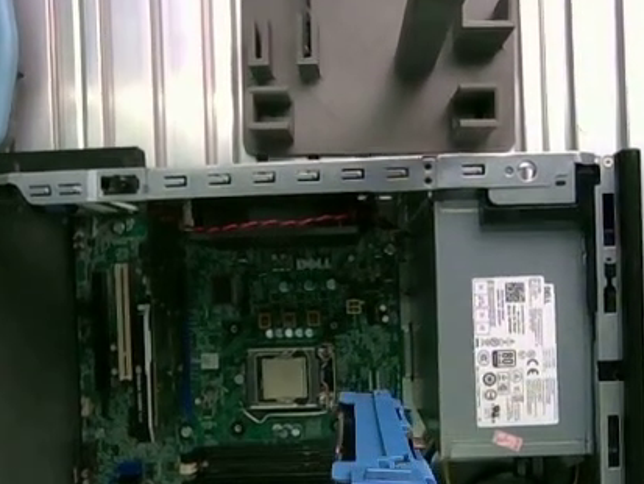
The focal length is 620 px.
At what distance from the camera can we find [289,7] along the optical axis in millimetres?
482

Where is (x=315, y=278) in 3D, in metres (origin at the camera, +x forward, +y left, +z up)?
(0.459, 0.004, -0.028)

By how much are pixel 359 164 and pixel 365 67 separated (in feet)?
0.637

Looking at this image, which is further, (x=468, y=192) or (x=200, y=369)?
(x=200, y=369)

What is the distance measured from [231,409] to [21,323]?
0.527 ft

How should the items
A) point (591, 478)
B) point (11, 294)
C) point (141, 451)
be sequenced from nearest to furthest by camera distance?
point (591, 478) < point (11, 294) < point (141, 451)

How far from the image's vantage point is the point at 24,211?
0.390 metres

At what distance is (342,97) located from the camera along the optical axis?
477 mm

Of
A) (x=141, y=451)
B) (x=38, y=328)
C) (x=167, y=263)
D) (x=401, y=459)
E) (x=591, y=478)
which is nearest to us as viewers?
(x=401, y=459)

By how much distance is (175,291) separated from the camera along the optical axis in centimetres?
43.5

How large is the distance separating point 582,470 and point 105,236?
1.190 feet

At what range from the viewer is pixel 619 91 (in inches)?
18.75

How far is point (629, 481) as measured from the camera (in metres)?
0.292

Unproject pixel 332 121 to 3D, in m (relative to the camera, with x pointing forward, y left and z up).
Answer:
(0.476, -0.009, 0.090)

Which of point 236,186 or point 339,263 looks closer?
point 236,186

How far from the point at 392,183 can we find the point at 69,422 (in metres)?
0.301

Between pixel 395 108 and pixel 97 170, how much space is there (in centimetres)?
24.2

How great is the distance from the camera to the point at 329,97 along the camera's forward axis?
1.566ft

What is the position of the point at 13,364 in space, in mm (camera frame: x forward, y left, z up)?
(349, 175, -70)

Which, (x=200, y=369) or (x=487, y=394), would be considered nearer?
(x=487, y=394)

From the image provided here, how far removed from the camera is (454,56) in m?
0.478

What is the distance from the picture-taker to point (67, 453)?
436 millimetres

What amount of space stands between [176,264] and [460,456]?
0.790 ft
